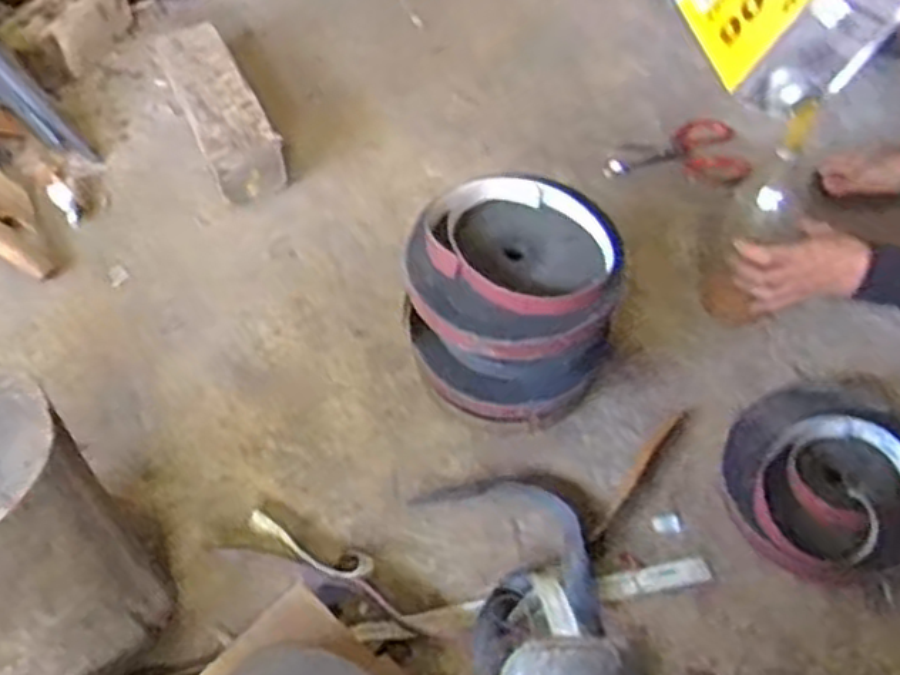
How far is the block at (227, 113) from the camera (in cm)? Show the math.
Opposite edges: (180, 28), (266, 196)
True size ≈ 27.7 cm
Size in pixels = √((266 - 180)² + (196 - 28)²) = 189 px
Focal length ≈ 930 px
Distance from the camera = focal length · true size / size in pixels = 930 · 27.7 / 189 = 136.3 cm
